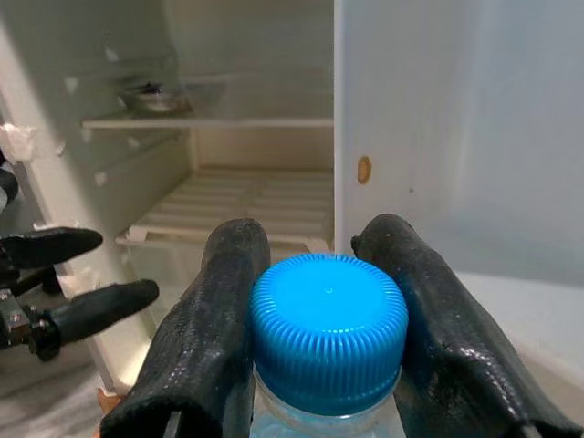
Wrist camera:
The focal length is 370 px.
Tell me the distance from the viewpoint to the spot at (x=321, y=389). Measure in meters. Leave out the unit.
0.061

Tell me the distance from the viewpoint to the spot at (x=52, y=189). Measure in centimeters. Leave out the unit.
45.1

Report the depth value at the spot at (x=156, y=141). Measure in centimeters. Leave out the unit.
62.4

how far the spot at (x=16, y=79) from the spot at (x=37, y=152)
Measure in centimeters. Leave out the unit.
8.0

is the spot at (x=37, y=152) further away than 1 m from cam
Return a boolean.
false

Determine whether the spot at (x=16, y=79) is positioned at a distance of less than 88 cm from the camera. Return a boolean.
true

